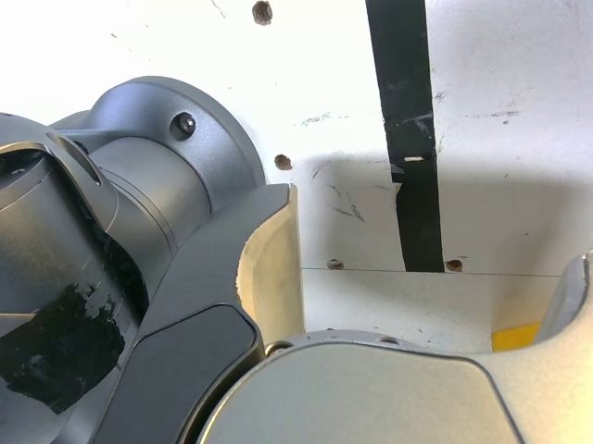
Q: distance camera the narrow dark strip
(in centimeters)
Write null for anything that's not in the picture.
A: Around 15.7 cm
Q: the depth at the surface at (403, 164)? (in centimeters)
A: Around 16.5 cm
Q: Camera-to-surface at (15, 237) range? (in centimeters)
A: Around 10.3 cm
